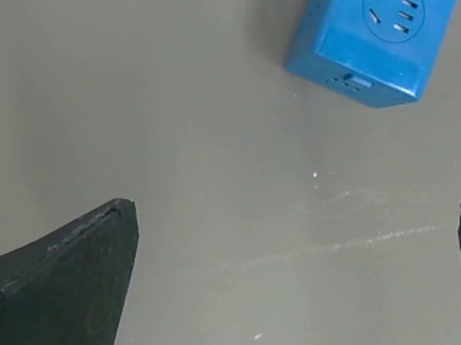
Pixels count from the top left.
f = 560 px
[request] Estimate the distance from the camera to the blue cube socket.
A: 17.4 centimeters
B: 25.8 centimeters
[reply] B
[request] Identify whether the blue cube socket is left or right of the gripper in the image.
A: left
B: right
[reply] B
